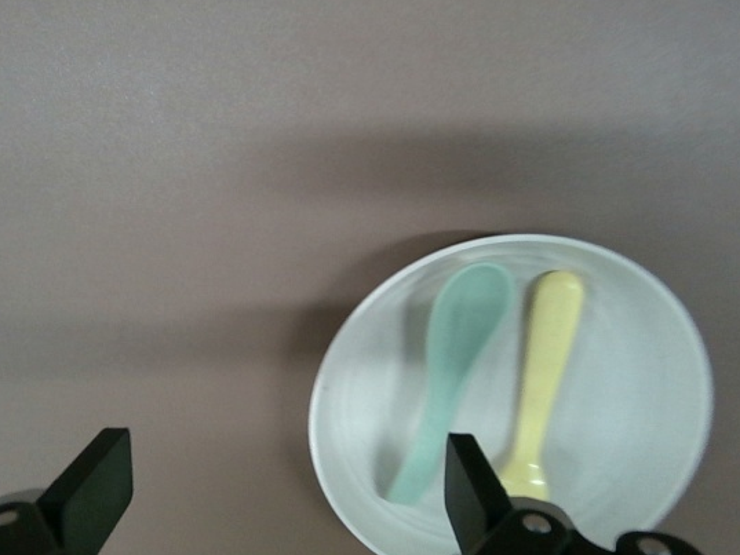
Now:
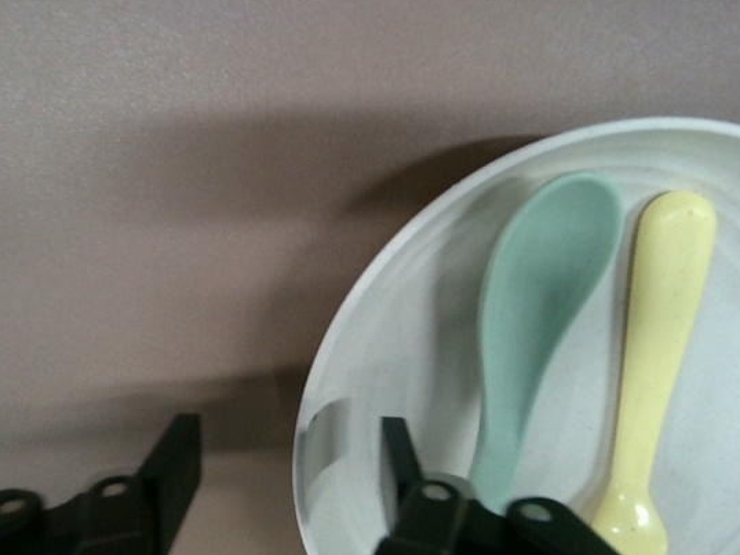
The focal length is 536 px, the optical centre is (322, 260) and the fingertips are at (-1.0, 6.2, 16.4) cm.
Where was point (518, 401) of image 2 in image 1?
[450, 391]
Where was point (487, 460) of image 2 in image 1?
[429, 426]
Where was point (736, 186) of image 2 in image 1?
[597, 271]
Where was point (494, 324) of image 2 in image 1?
[435, 343]
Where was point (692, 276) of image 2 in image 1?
[566, 324]
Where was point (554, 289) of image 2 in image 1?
[471, 326]
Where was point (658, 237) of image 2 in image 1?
[544, 299]
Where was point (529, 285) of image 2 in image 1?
[456, 322]
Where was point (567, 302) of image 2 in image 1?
[479, 334]
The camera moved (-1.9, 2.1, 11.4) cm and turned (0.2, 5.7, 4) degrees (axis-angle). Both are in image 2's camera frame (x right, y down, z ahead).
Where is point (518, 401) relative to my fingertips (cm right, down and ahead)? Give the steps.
In image 1: (450, 391)
Lens distortion: small
With the camera's turn undone = (450, 391) rotated by (-0.2, -5.7, -4) degrees = (404, 383)
Disparity in x = 404 - 518 = -114 px
Pixels from centre = 404 - 322 = 82 px
Depth = (focal length · move right - pixels from centre · move ahead) / disparity = (536 · (-1.9) - 82 · 11.4) / (-114) = (-1018.4 - 934.8) / (-114) = -1953.2 / (-114) = 17.1 cm
Right of the camera = (x - centre x) · depth / focal length = (518 - 322) · 17.1 / 536 = 6.3 cm
Down from the camera = (y - centre y) · depth / focal length = (401 - 260) · 17.1 / 536 = 4.5 cm
From the fingertips = (right, down, depth) - fingertips = (6.3, 4.5, 17.1) - (-1.0, 6.2, 16.4) = (7.3, -1.7, 0.7) cm
Would closing now pinch that exact spot? no
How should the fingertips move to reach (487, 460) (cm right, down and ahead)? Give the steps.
In image 1: (429, 426)
Lens distortion: small
With the camera's turn undone = (429, 426) rotated by (-0.2, -5.7, -4) degrees = (386, 420)
Disparity in x = 386 - 487 = -101 px
Pixels from centre = 386 - 322 = 64 px
Depth = (focal length · move right - pixels from centre · move ahead) / disparity = (536 · (-1.9) - 64 · 11.4) / (-101) = (-1018.4 - 729.6) / (-101) = -1748 / (-101) = 17.3 cm
Right of the camera = (x - centre x) · depth / focal length = (487 - 322) · 17.3 / 536 = 5.3 cm
Down from the camera = (y - centre y) · depth / focal length = (460 - 260) · 17.3 / 536 = 6.5 cm
From the fingertips = (right, down, depth) - fingertips = (5.3, 6.5, 17.3) - (-1.0, 6.2, 16.4) = (6.3, 0.3, 0.9) cm
Would closing now pinch that exact spot? no
